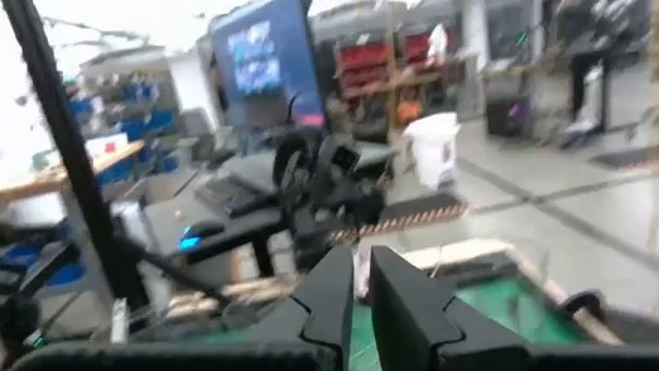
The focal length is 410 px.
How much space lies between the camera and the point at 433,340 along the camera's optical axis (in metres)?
0.064

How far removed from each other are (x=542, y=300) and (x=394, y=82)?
4.789m

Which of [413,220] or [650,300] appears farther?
[413,220]

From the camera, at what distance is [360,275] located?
0.855 metres

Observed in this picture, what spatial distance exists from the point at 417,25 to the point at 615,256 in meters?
3.694

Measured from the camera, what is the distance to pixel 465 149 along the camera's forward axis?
16.608ft

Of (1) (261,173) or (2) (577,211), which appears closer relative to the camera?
(1) (261,173)

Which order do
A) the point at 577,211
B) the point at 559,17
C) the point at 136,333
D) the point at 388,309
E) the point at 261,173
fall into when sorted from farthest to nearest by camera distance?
the point at 559,17
the point at 577,211
the point at 261,173
the point at 136,333
the point at 388,309

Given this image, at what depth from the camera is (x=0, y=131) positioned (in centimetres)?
324.4

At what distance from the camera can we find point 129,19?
4354 millimetres

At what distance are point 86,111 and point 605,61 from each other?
570.6 cm

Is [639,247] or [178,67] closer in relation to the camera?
[639,247]

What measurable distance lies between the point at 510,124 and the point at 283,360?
5.528 m

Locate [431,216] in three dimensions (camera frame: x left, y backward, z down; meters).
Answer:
(-0.819, -3.324, 0.251)

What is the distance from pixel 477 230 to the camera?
2.975 meters

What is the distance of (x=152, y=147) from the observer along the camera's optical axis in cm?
466.9

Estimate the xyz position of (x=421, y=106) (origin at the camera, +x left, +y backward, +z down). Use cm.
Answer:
(-119.2, -539.4, -102.9)

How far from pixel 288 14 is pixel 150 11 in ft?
13.288

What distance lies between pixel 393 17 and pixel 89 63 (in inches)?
139.62

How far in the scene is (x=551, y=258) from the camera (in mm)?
2466

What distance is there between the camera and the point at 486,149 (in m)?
4.908

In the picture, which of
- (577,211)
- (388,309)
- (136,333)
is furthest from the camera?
(577,211)

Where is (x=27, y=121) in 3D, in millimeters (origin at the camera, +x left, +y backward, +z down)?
(2526, -3327, -532)
